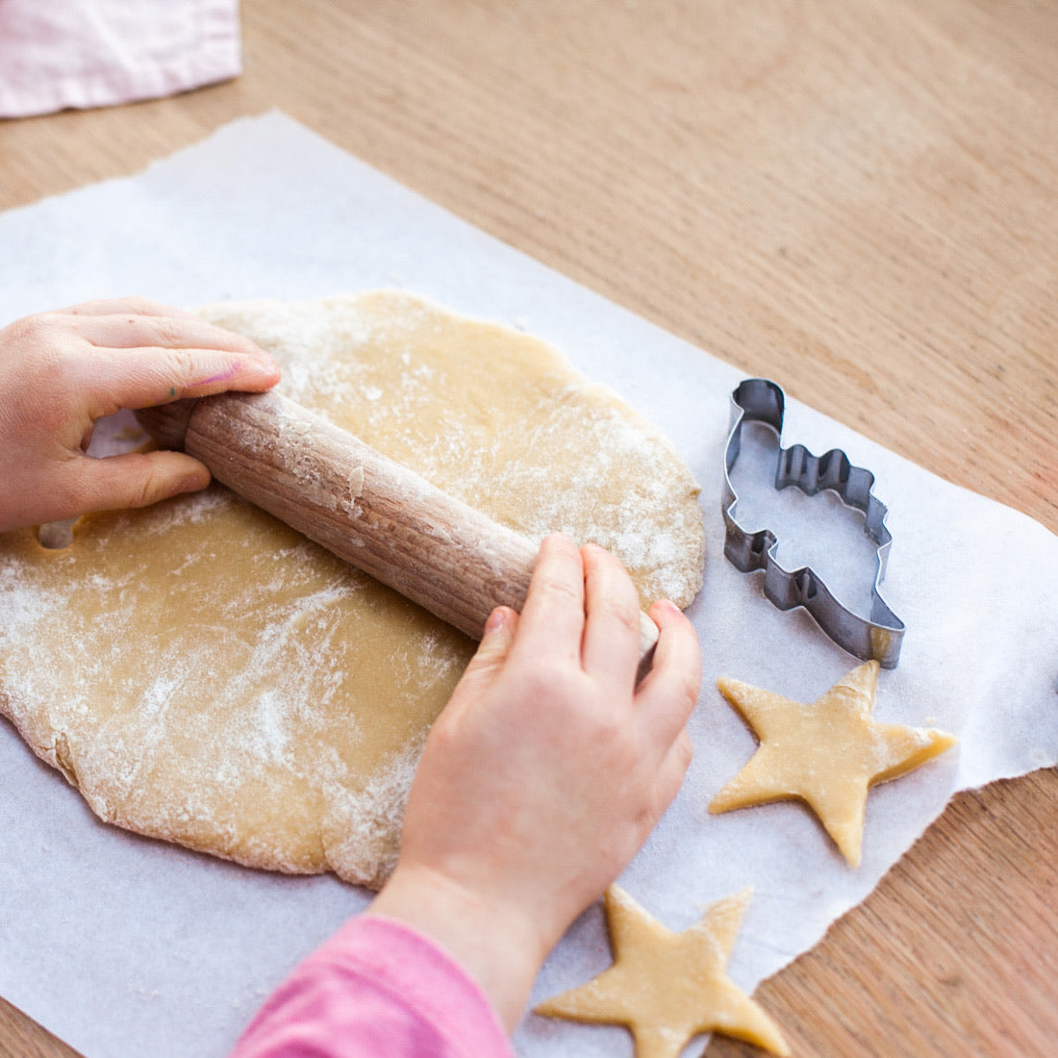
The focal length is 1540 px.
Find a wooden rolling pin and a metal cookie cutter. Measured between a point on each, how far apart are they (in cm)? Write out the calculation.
Wooden rolling pin: pixel (357, 506), depth ~ 45.4 cm
Metal cookie cutter: pixel (765, 540), depth ~ 47.2 cm
Difference across the image ~ 12.3 cm
Depth difference = 47.2 - 45.4 = 1.8 cm
Straight-line distance = sqrt(difference across the image**2 + depth difference**2) = sqrt(12.3**2 + 1.8**2) = 12.4 cm
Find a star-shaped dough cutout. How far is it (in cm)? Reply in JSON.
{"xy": [823, 752], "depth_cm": 44.0}
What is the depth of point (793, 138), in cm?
60.7
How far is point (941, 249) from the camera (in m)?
0.563
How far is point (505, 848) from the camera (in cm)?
39.3
